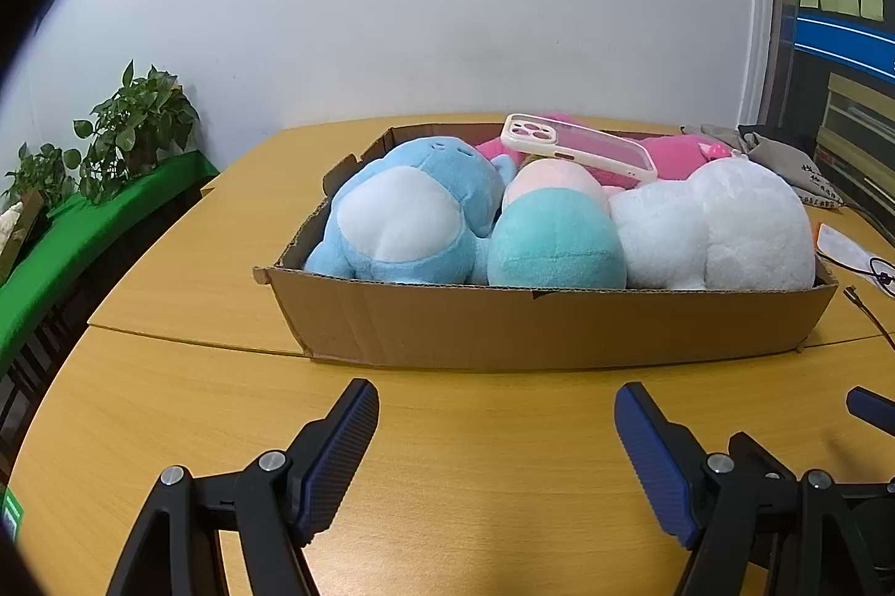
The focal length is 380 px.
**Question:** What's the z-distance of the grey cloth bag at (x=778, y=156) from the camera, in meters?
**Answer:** The camera is 0.60m from the grey cloth bag at (x=778, y=156).

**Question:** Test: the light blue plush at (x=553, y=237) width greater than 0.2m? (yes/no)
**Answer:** No.

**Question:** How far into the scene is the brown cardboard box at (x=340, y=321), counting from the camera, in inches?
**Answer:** 9in.

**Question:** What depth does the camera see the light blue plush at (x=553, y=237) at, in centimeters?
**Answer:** Roughly 22cm.

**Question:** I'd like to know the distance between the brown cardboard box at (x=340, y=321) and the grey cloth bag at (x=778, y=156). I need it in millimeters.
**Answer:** It comes to 846mm.

